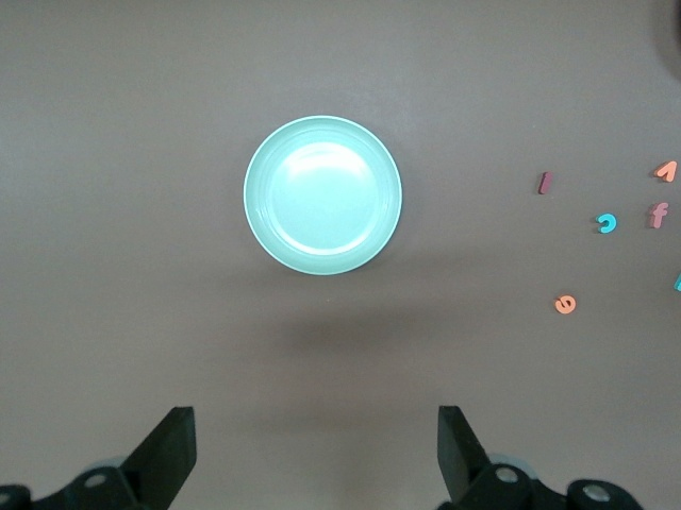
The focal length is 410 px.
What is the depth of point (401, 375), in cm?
58.2
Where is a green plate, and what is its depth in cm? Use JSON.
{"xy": [322, 188], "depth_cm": 53.1}
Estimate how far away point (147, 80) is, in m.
0.515
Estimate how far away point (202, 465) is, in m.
0.615
